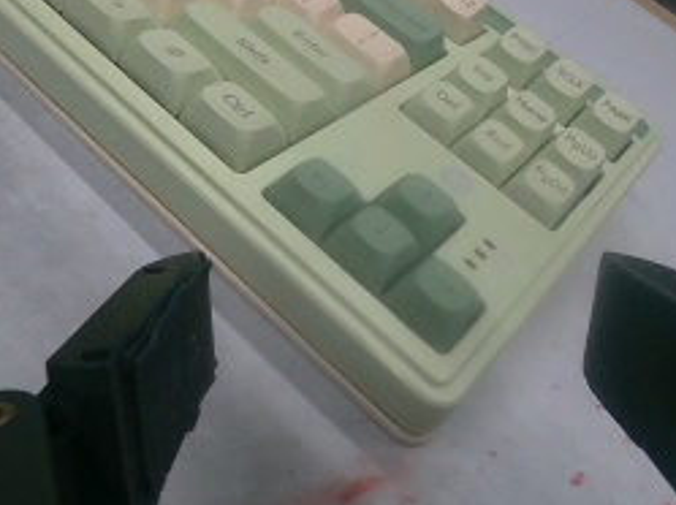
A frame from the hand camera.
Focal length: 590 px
| breadth of the Ctrl key seen at (226, 118) | 0.9 inches |
| Euclidean distance the Ctrl key seen at (226, 118) to the keyboard seen at (348, 126) | 1.4 inches |
| distance from camera to the keyboard | 6.5 inches |
| viewer distance to the Ctrl key seen at (226, 118) | 5.6 inches |
